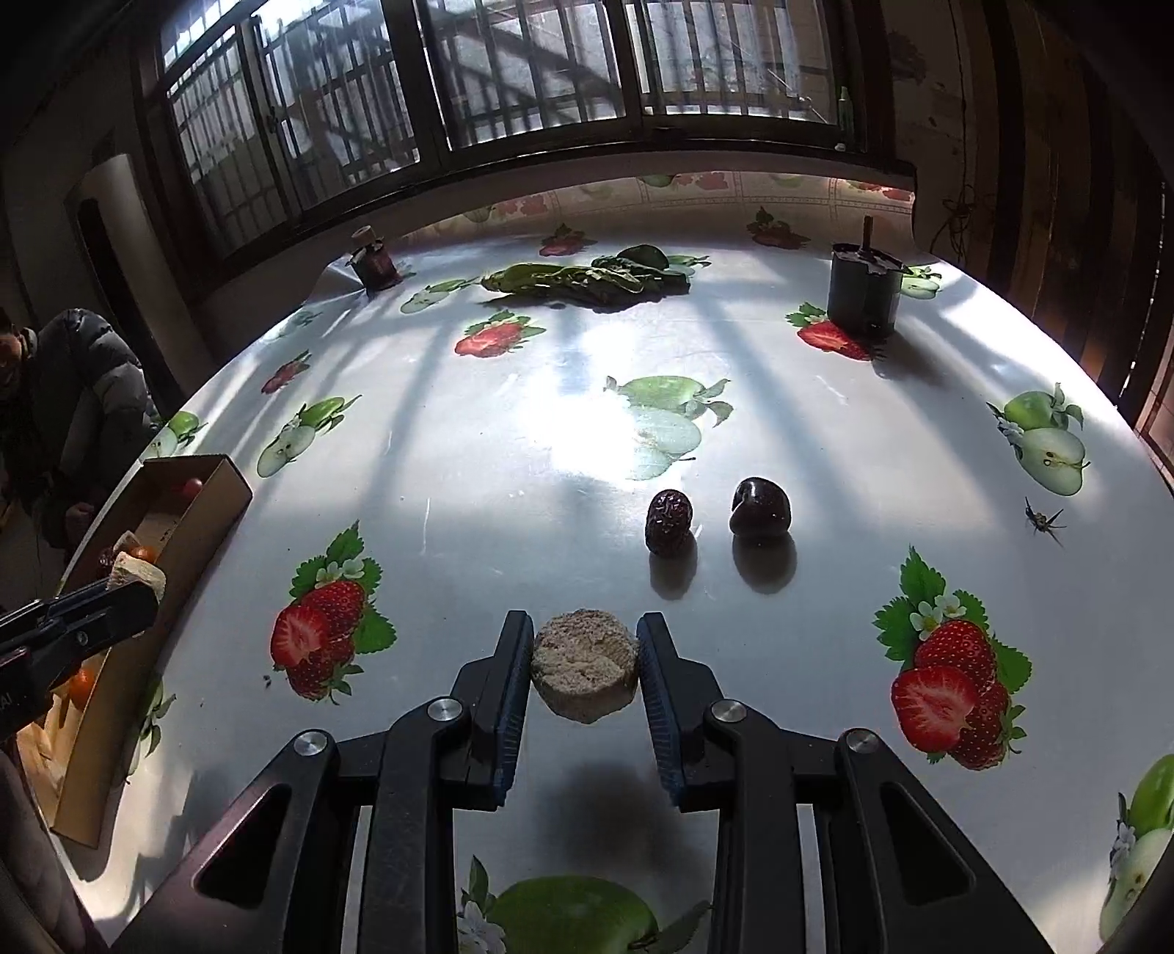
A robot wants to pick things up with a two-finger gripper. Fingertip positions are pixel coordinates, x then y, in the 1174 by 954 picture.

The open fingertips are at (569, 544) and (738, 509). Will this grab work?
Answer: No

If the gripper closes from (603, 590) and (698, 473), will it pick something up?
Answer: Yes

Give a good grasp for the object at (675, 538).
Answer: [[623, 521], [715, 543]]

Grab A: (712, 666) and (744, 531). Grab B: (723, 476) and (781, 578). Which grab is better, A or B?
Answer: B

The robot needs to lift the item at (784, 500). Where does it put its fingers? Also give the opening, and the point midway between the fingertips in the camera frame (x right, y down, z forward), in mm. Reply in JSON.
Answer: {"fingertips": [[737, 588], [777, 473]], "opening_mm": 63, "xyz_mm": [72, 7, 170]}

